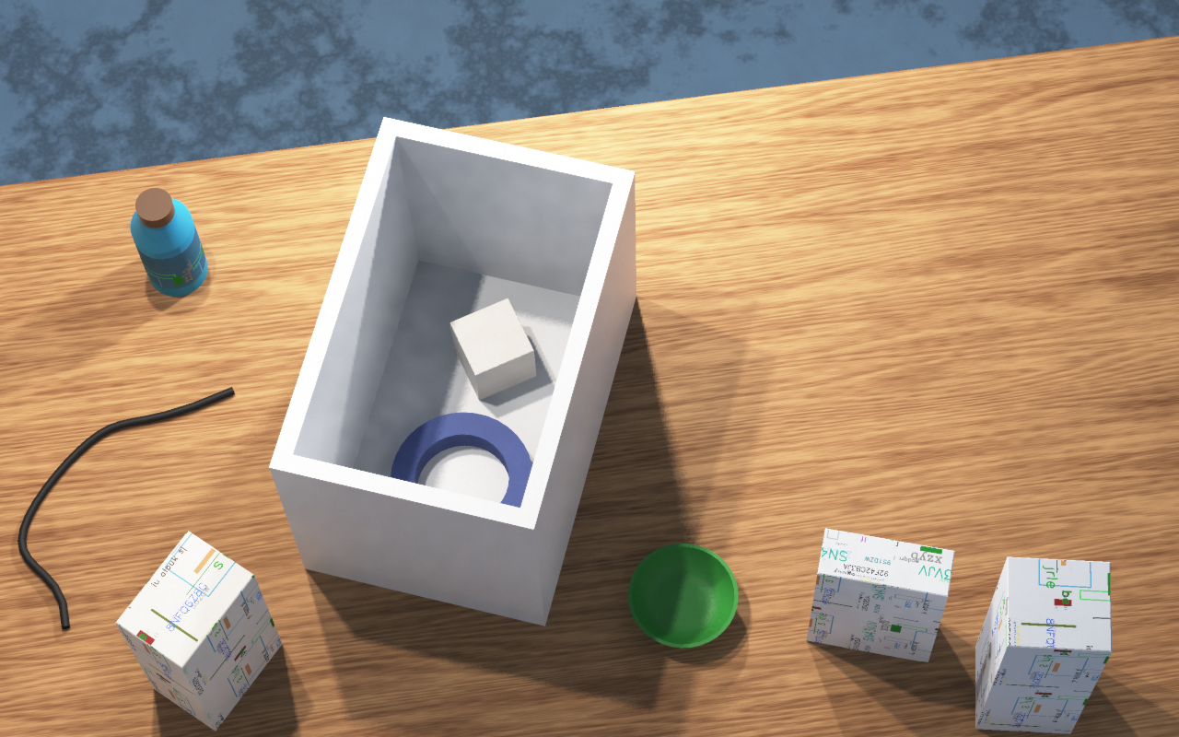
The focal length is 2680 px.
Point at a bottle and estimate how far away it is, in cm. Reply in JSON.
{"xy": [168, 243], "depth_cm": 218.0}
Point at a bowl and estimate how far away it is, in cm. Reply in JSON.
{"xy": [682, 595], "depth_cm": 213.9}
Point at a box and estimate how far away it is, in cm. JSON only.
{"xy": [1043, 644], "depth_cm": 190.2}
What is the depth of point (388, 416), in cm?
220.8
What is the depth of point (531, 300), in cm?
224.8
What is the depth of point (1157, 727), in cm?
209.1
